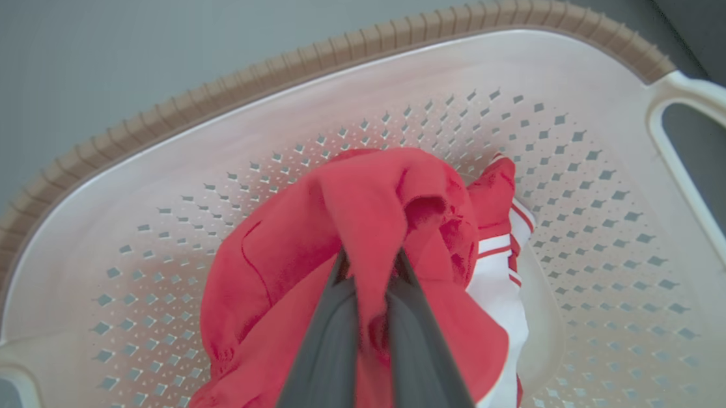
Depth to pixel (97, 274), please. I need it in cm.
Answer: Estimated at 16.6 cm.
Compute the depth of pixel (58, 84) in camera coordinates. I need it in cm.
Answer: Roughly 36.3 cm.
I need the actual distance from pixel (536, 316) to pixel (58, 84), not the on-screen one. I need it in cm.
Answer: It's about 55.1 cm.
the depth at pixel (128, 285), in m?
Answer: It's about 0.183 m away.
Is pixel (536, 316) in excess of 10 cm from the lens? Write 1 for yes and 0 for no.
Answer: 1
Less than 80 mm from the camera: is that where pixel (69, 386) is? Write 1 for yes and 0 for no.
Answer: 0
